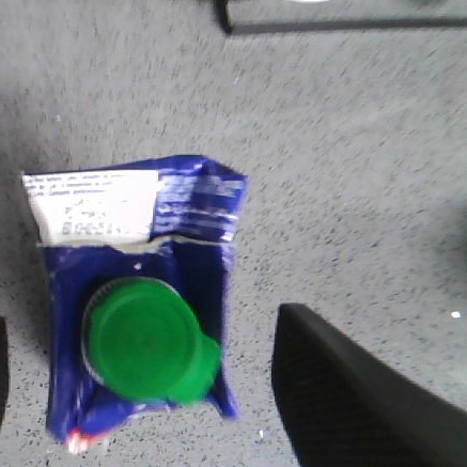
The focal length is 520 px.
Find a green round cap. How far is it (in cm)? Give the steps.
Location: (148, 349)
Endpoints: (84, 336), (216, 342)
Apparent size = √((216 - 84)² + (342 - 336)²) = 132 px
Actual size ≈ 3.8 cm
Distance from the camera = focal length · actual size / apparent size = 520 · 3.8 / 132 = 15.0 cm
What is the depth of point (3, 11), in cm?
39.1
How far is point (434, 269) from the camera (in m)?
0.37
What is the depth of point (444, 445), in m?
0.07
